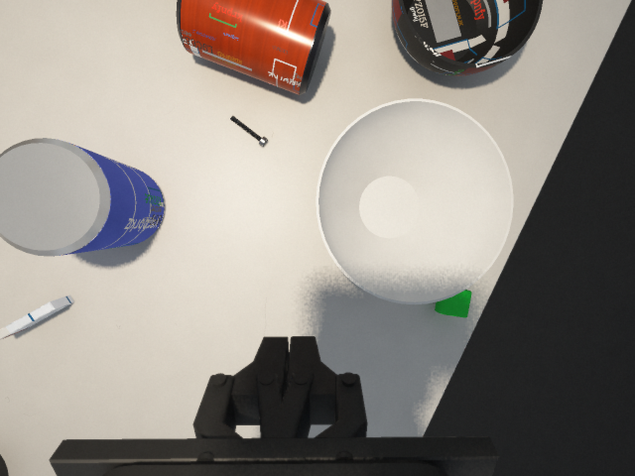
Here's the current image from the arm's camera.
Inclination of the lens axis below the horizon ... 83 degrees
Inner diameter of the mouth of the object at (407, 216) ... 0.161 meters
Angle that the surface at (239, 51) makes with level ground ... 58 degrees
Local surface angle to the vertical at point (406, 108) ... 20 degrees
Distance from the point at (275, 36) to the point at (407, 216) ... 0.201 meters
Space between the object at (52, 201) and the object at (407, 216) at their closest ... 0.136 meters
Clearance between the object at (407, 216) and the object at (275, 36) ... 0.057 meters
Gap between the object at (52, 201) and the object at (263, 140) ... 0.091 meters
